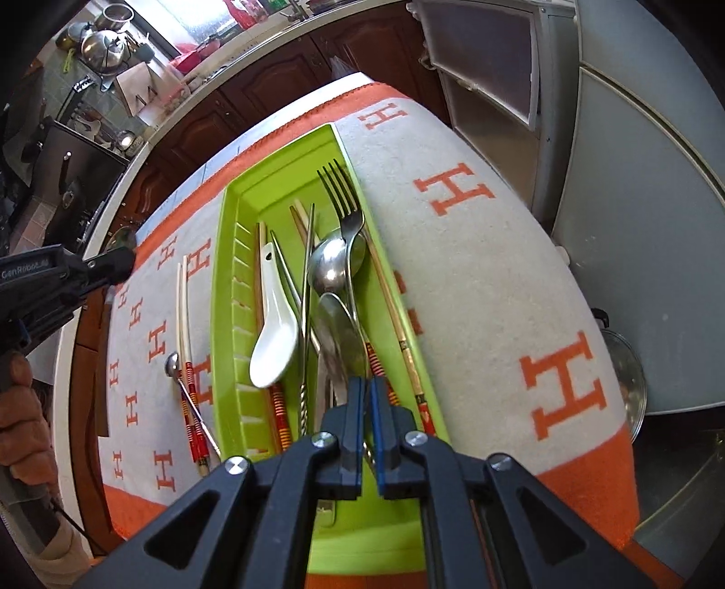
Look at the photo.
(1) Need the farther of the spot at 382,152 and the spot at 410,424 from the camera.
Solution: the spot at 382,152
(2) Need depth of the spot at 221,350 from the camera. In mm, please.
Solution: 155mm
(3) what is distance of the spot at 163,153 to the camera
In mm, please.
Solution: 752mm
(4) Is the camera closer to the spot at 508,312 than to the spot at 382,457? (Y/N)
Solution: N
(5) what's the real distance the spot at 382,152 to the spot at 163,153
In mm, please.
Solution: 1081mm
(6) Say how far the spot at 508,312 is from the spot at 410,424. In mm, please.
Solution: 91mm
